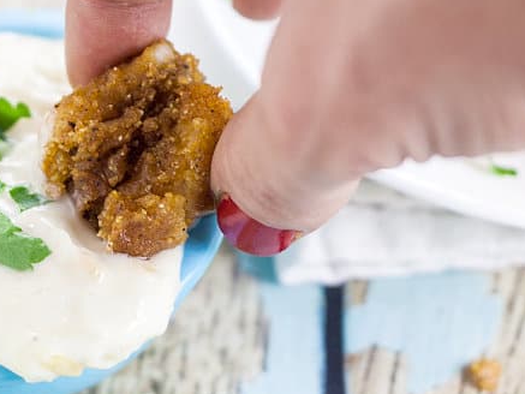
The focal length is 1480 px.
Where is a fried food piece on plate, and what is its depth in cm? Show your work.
Pixel: (139, 150)
Opposite edges: (111, 249), (168, 42)
Span in pixels = √((168 - 111)² + (249 - 42)²) = 215 px
Actual span ≈ 3.7 cm
Depth = focal length · actual span / span in pixels = 1480 · 3.7 / 215 = 25.5 cm
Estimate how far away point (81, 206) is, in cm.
26.1
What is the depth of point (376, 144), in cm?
20.8
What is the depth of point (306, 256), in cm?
30.3
